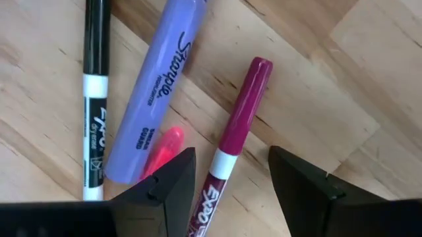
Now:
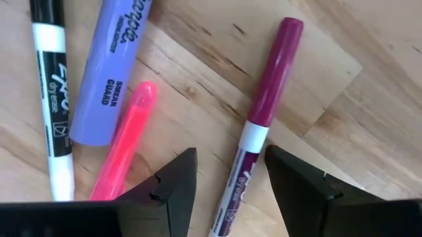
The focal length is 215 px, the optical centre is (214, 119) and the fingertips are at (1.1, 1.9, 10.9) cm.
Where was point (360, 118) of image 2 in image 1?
[377, 173]
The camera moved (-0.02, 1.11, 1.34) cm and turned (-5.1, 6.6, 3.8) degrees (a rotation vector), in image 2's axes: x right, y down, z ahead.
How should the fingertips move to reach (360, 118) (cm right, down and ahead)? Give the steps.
In image 1: (377, 173)
Lens distortion: small
Without the rotation = (377, 173) rotated by (5.1, -6.6, -3.8) degrees = (341, 141)
Shift in y = 141 − 118 = 23 px
Pixels from centre = 141 − 119 = 22 px
Depth = (focal length × move down − pixels from centre × move ahead) ÷ shift = (215 × 1.11 − 22 × 1.34) ÷ 23 = (238.65 − 29.48) ÷ 23 = 209.17 ÷ 23 = 9.1 cm
Right of the camera = (x − centre x) × depth ÷ focal length = (360 − 214) × 9.1 ÷ 215 = 6.2 cm
Down from the camera = (y − centre y) × depth ÷ focal length = (118 − 119) × 9.1 ÷ 215 = 0.0 cm
From the fingertips = (right, down, depth) − fingertips = (6.2, 0.0, 9.1) − (1.1, 1.9, 10.9) = (5.1, -1.9, -1.8) cm
Would the fingertips close on that exact spot? no
